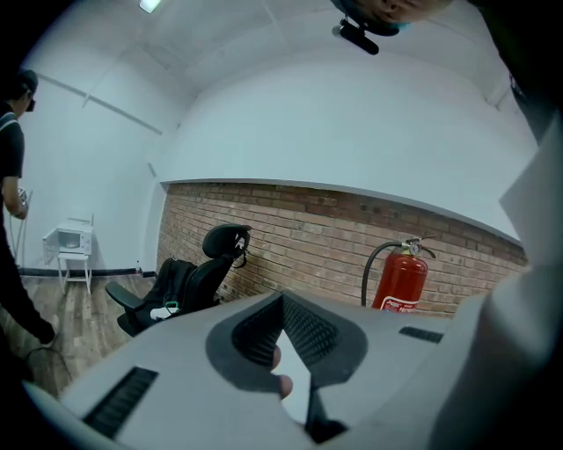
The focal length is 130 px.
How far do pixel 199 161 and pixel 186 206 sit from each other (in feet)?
1.716

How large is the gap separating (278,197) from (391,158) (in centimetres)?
70.1

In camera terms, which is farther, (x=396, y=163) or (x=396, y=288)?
(x=396, y=163)

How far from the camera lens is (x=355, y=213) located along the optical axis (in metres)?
0.698

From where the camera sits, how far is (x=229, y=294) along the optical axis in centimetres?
94.2

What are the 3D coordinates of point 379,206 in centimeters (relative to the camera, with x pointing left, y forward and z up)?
(-55.9, 65.0, 11.3)

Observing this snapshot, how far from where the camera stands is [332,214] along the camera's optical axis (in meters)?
0.747

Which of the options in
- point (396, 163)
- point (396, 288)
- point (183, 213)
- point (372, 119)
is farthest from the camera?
point (183, 213)

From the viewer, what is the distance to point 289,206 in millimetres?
849

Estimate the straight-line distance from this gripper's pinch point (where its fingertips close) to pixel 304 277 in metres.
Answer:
0.709

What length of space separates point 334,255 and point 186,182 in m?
1.571

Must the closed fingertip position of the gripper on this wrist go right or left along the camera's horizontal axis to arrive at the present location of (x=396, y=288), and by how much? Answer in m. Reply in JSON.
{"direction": "right", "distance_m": 0.293}

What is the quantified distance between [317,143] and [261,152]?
0.356 meters

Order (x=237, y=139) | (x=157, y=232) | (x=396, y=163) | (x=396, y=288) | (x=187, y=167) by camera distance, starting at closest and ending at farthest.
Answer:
(x=396, y=288) → (x=396, y=163) → (x=237, y=139) → (x=187, y=167) → (x=157, y=232)

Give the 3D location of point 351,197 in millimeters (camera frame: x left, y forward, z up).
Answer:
(-411, 714, 168)

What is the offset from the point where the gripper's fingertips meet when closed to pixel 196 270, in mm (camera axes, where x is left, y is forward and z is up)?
(284, 271, -92)

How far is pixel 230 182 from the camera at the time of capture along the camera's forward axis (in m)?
0.967

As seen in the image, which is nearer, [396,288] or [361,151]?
[396,288]

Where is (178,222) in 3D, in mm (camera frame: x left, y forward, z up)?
(1197, 1326, 37)

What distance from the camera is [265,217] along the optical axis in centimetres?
90.4

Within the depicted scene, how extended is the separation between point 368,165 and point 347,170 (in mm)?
108

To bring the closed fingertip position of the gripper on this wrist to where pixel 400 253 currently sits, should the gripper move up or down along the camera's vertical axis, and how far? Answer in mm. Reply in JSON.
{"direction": "down", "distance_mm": 26}

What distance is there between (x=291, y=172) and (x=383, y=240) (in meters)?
0.638

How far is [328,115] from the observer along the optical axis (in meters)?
0.655

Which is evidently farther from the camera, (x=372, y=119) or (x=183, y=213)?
(x=183, y=213)

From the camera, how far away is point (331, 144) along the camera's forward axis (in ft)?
2.089

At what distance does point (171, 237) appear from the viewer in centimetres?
135.8
